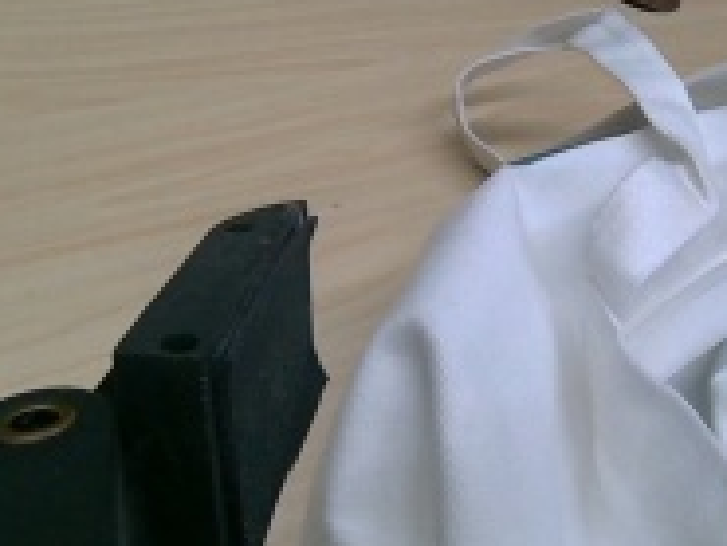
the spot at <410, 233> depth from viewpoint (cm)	34
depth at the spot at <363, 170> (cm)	37
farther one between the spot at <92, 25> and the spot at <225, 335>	spot at <92, 25>
